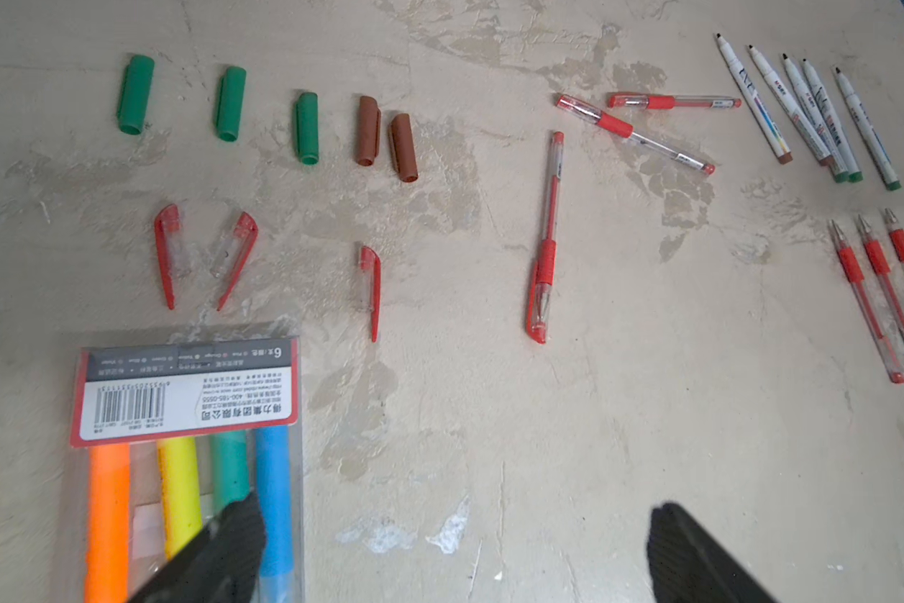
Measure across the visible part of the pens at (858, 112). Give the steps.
Actual size ≈ 13.4 cm
Edge pixels: (837, 68), (895, 189)
Size in pixels = sqrt((895 - 837)^2 + (189 - 68)^2) = 134 px
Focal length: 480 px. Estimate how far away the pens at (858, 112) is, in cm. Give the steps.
Depth = focal length * actual size / size in pixels = 480 * 13.4 / 134 = 48.0 cm
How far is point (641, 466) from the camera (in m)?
0.30
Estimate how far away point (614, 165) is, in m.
0.37
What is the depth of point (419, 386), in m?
0.27
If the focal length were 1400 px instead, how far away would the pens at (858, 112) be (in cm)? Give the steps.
Depth = focal length * actual size / size in pixels = 1400 * 13.4 / 134 = 140.0 cm
